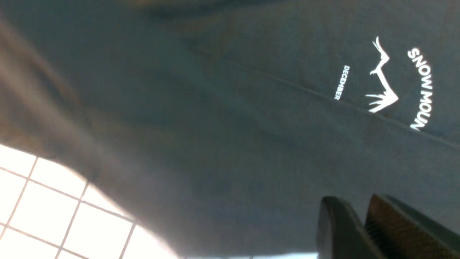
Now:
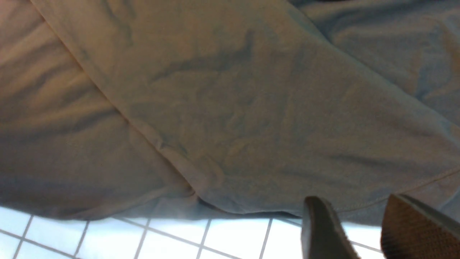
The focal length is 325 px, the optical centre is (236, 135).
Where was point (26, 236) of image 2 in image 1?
[32, 177]
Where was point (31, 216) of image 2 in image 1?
[37, 156]
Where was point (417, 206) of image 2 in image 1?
on the gripper
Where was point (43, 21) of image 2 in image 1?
out of view
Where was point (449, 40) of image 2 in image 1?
out of view
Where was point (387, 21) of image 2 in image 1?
out of view
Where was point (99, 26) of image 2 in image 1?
out of view
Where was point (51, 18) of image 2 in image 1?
out of view
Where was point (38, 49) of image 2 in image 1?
out of view
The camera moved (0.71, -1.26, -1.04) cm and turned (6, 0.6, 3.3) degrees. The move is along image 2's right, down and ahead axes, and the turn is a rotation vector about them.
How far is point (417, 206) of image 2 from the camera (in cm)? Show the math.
Same point in image 1: it moves with the camera, so can't triangulate
Depth by eye ≈ 9.6 cm
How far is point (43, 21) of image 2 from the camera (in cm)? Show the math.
Same point in image 1: out of view, so can't triangulate
Depth by eye ≈ 31.7 cm
